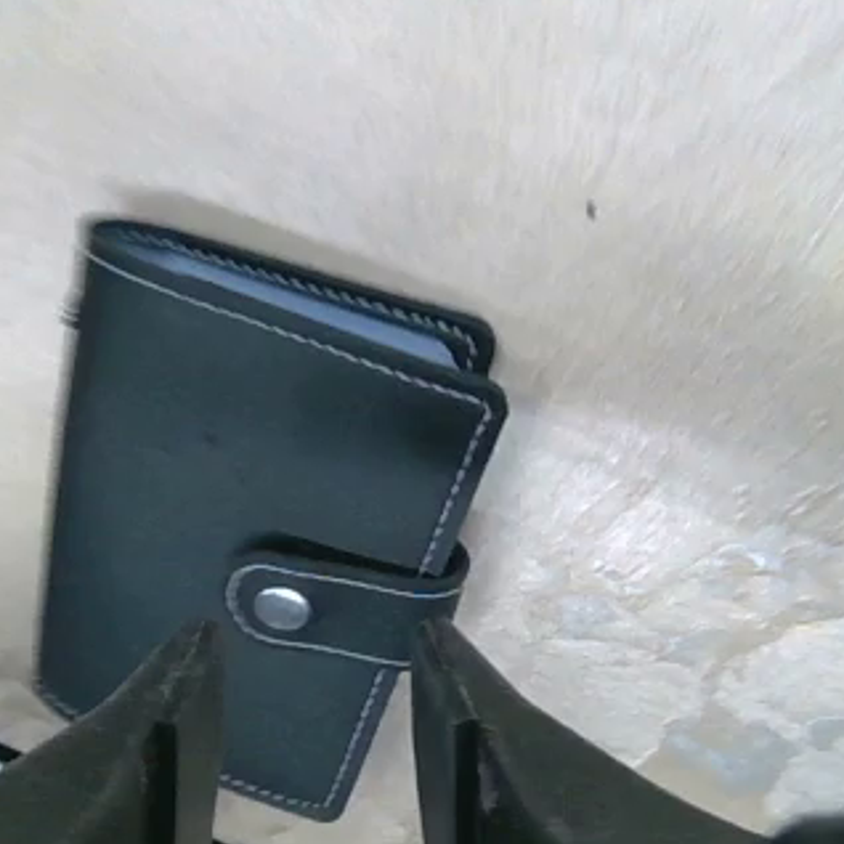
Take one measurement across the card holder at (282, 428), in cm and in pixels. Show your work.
True size ≈ 7.8 cm
Opposite edges: (60, 473), (459, 584)
Size in pixels = √((459 - 60)² + (584 - 473)²) = 414 px
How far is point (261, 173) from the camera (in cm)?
17.6
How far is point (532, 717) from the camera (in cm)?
10.5
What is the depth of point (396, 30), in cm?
16.0
